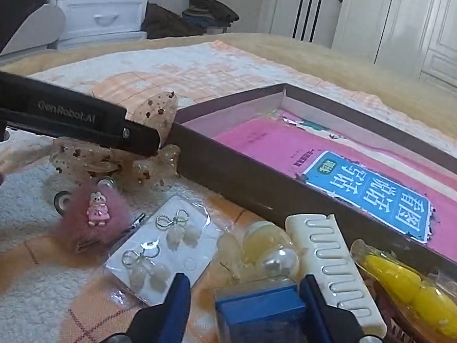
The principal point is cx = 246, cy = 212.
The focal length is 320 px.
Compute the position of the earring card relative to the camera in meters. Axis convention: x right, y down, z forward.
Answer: (-0.041, 0.023, 0.151)
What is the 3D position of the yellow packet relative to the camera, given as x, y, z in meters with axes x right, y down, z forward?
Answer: (0.089, 0.046, 0.130)
